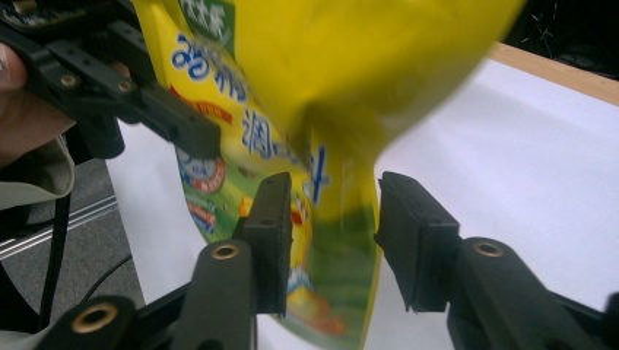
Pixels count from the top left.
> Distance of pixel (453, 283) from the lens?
approx. 71mm
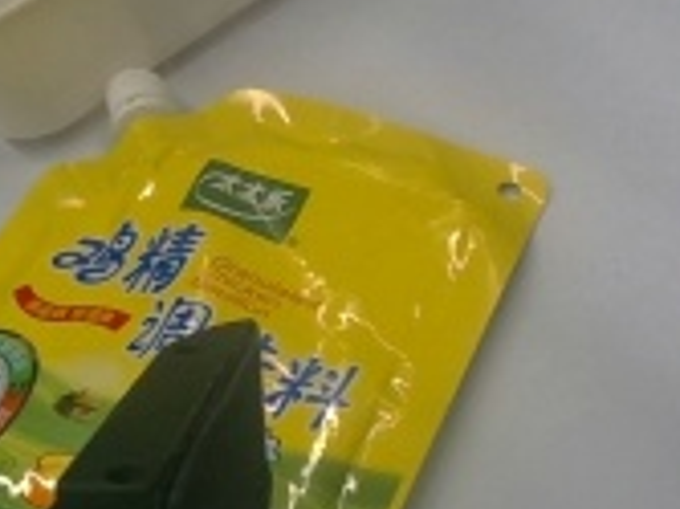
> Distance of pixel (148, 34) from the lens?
approx. 303mm
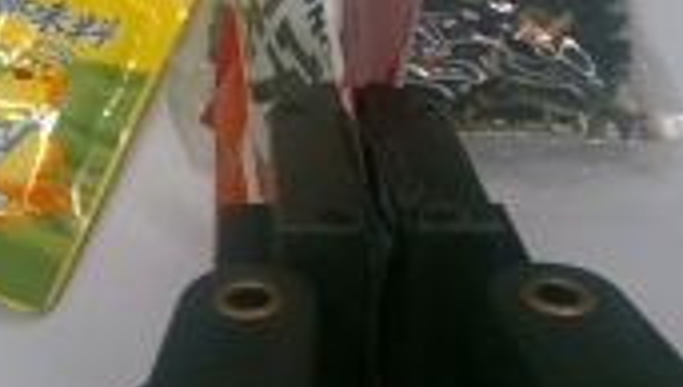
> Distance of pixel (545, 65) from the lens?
approx. 309mm
